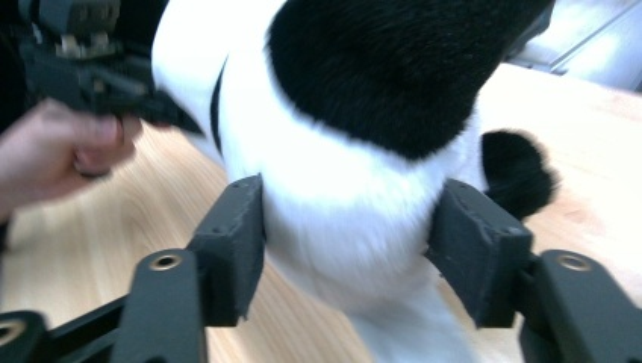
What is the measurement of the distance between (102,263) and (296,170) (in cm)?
29.0

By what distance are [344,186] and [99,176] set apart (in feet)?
0.805

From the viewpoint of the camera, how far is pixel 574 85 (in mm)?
362

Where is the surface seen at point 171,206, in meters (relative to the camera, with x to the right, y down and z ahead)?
(-0.157, 0.027, 0.348)

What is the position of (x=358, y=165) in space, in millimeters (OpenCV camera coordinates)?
(12, -5, 107)

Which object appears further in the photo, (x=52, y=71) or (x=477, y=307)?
(x=52, y=71)

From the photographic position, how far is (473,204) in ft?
0.260

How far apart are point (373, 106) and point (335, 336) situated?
172mm

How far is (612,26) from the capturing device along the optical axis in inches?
65.62

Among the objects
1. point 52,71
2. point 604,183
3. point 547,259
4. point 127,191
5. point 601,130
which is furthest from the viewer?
point 127,191

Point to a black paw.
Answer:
[515, 171]

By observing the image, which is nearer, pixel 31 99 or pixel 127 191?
pixel 31 99

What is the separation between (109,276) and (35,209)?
0.189m

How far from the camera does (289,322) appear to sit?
0.764ft

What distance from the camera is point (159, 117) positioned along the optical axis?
21.3 centimetres

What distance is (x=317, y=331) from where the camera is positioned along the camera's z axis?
225mm

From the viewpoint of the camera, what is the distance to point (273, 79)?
0.120 metres

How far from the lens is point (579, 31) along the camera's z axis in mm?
1688
